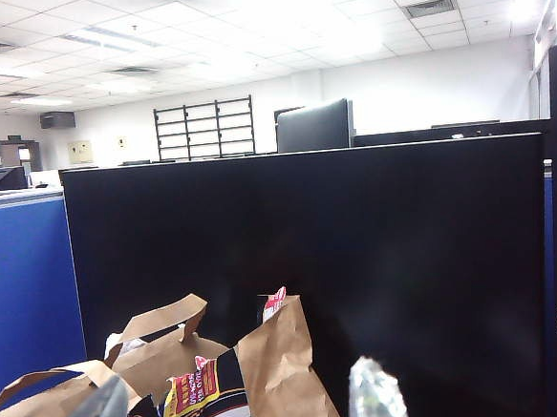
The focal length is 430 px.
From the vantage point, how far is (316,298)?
21.95 inches

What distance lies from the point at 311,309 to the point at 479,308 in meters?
0.198

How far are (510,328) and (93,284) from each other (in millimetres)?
560

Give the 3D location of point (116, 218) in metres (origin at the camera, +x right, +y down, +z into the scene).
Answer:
(-0.232, 0.015, 0.621)

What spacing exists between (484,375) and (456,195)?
0.711 ft

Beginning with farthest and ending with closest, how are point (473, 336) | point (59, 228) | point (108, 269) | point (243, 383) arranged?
point (59, 228), point (108, 269), point (473, 336), point (243, 383)

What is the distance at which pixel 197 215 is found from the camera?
0.587 m

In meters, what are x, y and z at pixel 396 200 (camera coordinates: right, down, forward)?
(0.141, -0.009, 0.517)

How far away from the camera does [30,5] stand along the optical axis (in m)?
3.759

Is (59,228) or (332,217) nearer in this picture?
(332,217)

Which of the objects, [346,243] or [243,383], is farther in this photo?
[346,243]

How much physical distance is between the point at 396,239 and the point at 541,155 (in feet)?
0.589

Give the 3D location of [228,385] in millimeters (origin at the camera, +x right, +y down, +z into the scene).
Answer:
(-47, 167, 408)

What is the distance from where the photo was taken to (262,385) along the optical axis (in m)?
0.428

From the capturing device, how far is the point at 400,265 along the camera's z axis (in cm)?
52.4

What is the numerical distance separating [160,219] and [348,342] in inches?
11.84

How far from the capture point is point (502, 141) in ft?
1.584

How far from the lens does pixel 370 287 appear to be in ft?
1.764

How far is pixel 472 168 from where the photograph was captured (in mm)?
492

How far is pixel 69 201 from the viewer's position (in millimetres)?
638

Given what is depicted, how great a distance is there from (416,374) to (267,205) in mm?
279

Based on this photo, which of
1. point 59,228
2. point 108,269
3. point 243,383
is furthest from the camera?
point 59,228

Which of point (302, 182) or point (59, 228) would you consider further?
point (59, 228)
